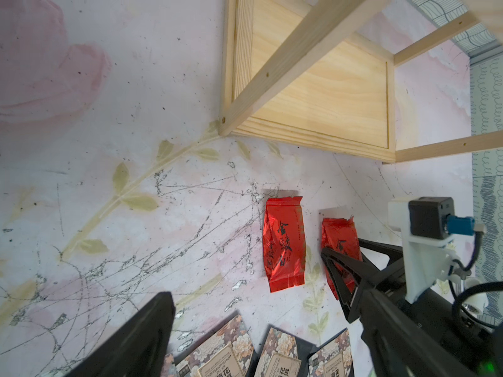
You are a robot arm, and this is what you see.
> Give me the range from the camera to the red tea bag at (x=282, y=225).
roughly 25.2 cm
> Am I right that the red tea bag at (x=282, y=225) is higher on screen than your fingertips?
yes
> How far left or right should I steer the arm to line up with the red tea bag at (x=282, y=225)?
right 1.8 cm
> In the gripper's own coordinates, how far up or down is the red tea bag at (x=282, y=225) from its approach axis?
down 6.8 cm
